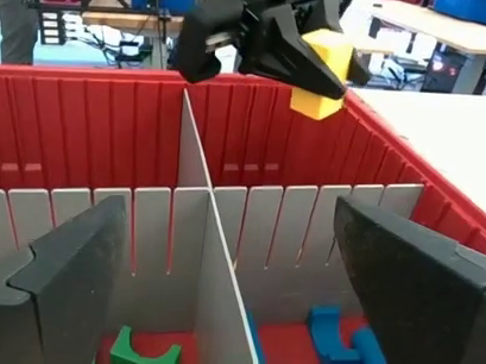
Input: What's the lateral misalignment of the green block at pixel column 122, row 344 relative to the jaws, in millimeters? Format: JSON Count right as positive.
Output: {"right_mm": -85}
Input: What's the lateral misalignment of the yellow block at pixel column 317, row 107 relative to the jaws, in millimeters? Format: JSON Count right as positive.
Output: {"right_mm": 78}
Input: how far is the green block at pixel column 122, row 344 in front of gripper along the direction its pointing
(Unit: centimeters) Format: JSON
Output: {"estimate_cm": 17.6}
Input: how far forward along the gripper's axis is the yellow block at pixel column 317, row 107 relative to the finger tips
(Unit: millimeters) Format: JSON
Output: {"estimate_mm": 195}
